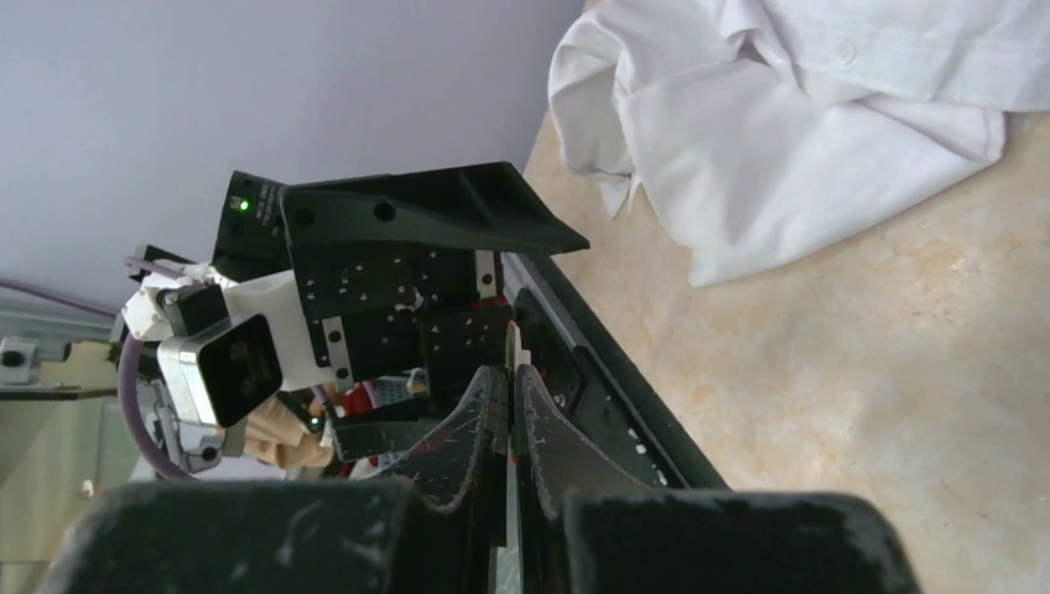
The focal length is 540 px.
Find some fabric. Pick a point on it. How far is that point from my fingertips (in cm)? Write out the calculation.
Where the fingertips would meet: pixel (511, 374), depth ≈ 14.9 cm
Fabric: pixel (793, 114), depth ≈ 31.9 cm
Forward = object depth - fingertip depth = 31.9 - 14.9 = 17.0 cm
Right of the fingertips ≈ 16.5 cm
Down from the fingertips ≈ -13.2 cm
Straight-line distance = sqrt(forward^2 + right^2 + down^2) = sqrt(17.0^2 + 16.5^2 + (-13.2)^2) = 27.1 cm
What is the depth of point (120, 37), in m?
0.597
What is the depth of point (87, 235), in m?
0.685
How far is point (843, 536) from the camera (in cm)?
3.2
